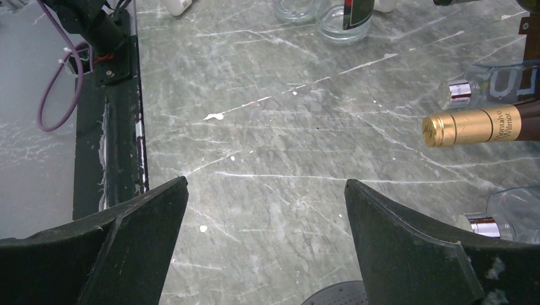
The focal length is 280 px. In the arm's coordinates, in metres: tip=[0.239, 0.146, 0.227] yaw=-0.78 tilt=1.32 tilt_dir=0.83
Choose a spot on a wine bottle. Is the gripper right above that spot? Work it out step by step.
Wine bottle: at (505, 123)
Spot straight below the gripper: (298, 240)
Error right in the picture ≈ 0.175 m
Error up in the picture ≈ 0.063 m
Picture right, in the arm's axes = (cos(yaw), sin(yaw)) = (cos(-0.78), sin(-0.78)) = (0.711, -0.703)
Picture up, in the arm's axes = (-sin(yaw), cos(yaw)) = (0.703, 0.711)
Move = error right × picture right + error up × picture up = 0.175 × (0.711, -0.703) + 0.063 × (0.703, 0.711) = (0.169, -0.078) m
New position = tip + move = (0.239, 0.146) + (0.169, -0.078) = (0.408, 0.068) m
Length of the move = √(0.169² + (-0.078)²) = 0.186 m
Lined up (within 0.02 m)? 0.186 ≥ 0.02, so no
